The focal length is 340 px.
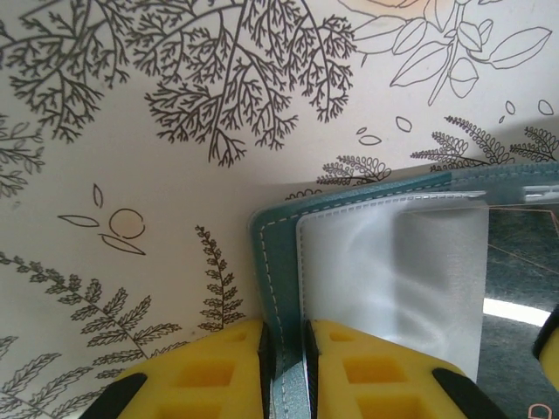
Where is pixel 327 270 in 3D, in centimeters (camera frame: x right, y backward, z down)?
(1.2, -9.0, 1.6)

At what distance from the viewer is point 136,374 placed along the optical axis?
62 mm

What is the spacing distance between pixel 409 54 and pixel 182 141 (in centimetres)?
5.9

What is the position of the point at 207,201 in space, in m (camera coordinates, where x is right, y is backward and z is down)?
(-0.018, -0.080, -0.002)

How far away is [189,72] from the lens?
72 mm

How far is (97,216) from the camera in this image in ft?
0.244

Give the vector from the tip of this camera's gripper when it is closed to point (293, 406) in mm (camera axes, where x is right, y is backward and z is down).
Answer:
(1, -6, 23)

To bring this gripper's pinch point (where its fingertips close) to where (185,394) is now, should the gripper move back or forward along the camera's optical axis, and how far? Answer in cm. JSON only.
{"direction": "back", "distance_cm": 3.6}

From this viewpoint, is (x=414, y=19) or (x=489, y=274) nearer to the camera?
(x=414, y=19)

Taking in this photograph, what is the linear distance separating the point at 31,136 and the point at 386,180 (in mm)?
82

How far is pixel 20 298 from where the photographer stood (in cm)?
7.5

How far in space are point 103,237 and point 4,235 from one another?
19mm

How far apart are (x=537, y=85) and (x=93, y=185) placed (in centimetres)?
12.0

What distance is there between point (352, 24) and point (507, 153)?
0.061m

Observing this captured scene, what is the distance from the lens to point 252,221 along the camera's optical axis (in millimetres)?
82

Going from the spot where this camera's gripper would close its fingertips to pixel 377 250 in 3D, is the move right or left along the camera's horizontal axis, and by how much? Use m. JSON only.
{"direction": "right", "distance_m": 0.024}

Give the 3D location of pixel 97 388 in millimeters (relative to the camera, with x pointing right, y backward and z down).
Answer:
(-47, -85, 45)

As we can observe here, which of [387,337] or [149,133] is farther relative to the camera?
[387,337]

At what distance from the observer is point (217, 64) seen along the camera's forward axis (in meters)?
0.073

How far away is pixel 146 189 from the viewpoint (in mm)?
76

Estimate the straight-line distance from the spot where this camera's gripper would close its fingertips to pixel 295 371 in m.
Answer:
0.012

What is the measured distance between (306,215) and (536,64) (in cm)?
7.8

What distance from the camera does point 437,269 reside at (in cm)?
9.8

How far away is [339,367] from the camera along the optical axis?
65 millimetres
